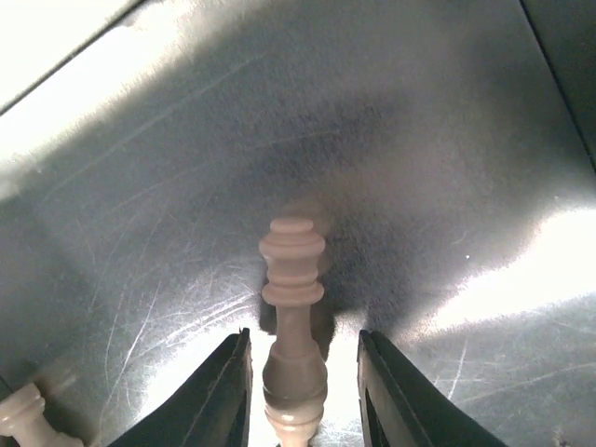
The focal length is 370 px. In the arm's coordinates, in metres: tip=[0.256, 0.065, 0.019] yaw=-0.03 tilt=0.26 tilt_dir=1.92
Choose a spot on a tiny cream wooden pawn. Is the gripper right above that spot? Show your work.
Tiny cream wooden pawn: at (294, 372)
Spot straight below the gripper: (304, 351)
Gap right in the image ≈ -0.002 m
Gap up in the image ≈ -0.002 m
Image right, in the arm's axes = (cos(yaw), sin(yaw)) = (cos(-0.03), sin(-0.03)) = (1.000, -0.030)
Image up, in the arm's axes = (-sin(yaw), cos(yaw)) = (0.030, 1.000)
Move = gap right × image right + gap up × image up = -0.002 × (1.000, -0.030) + (-0.002) × (0.030, 1.000) = (-0.002, -0.002) m
New position = tip + move = (0.256, 0.065) + (-0.002, -0.002) = (0.254, 0.063) m
Distance to move = √((-0.002)² + (-0.002)²) = 0.003 m
Lined up (within 0.02 m)? 0.003 < 0.02, so yes
